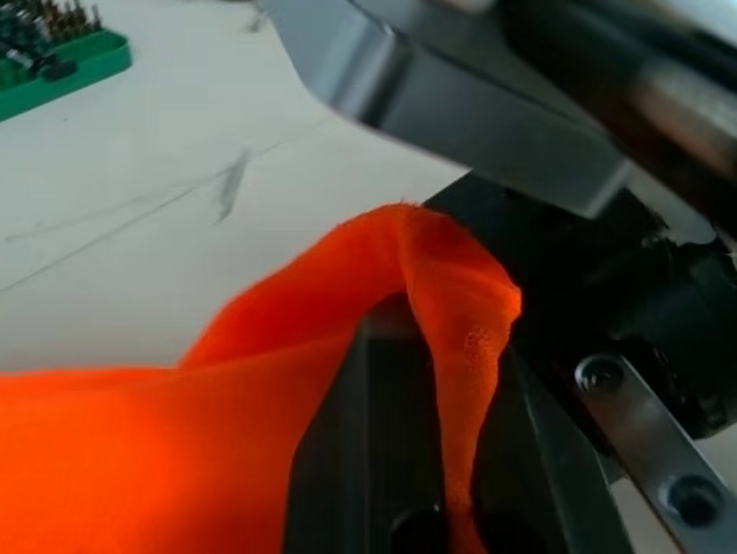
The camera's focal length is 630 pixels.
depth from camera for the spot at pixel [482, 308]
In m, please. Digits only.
0.073
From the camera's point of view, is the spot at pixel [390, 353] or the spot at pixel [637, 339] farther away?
spot at pixel [637, 339]
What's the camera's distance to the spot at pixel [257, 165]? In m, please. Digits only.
0.295
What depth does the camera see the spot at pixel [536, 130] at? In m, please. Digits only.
0.083
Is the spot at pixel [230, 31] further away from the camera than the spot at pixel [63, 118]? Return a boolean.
True
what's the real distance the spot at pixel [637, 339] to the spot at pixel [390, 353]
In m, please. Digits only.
0.057
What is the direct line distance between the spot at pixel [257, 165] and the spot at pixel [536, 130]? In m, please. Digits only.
0.227
